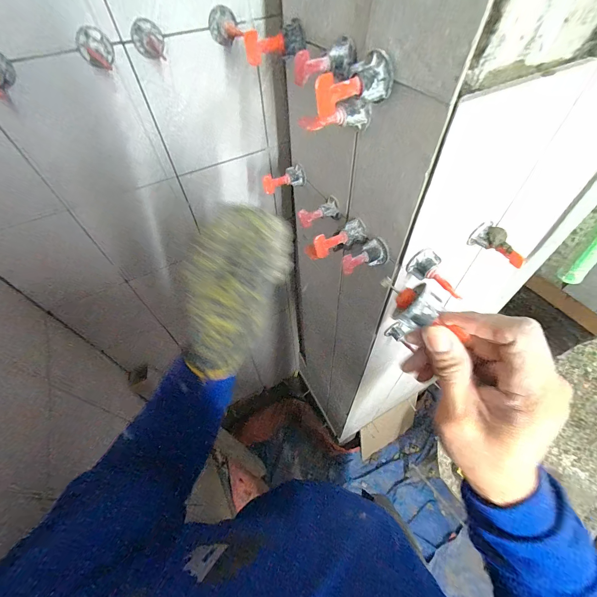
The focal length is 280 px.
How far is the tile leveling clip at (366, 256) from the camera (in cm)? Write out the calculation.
Endpoints: (342, 261), (388, 248)
Actual size: about 5.1 cm
Size in pixels = sqrt((388 - 342)^2 + (261 - 248)^2) = 48 px
Depth = focal length * actual size / size in pixels = 280 * 5.1 / 48 = 29.8 cm
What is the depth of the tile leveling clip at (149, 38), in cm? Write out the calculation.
Endpoints: (147, 18), (147, 58)
Actual size: about 4.1 cm
Size in pixels = 58 - 18 = 40 px
Depth = focal length * actual size / size in pixels = 280 * 4.1 / 40 = 28.7 cm
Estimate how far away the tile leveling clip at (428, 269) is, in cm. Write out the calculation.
Endpoints: (405, 268), (461, 297)
Actual size: about 6.3 cm
Size in pixels = sqrt((461 - 405)^2 + (297 - 268)^2) = 63 px
Depth = focal length * actual size / size in pixels = 280 * 6.3 / 63 = 28.0 cm
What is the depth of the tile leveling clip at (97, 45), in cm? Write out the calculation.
Endpoints: (76, 31), (112, 67)
Actual size: about 5.1 cm
Size in pixels = sqrt((112 - 76)^2 + (67 - 31)^2) = 51 px
Depth = focal length * actual size / size in pixels = 280 * 5.1 / 51 = 28.0 cm
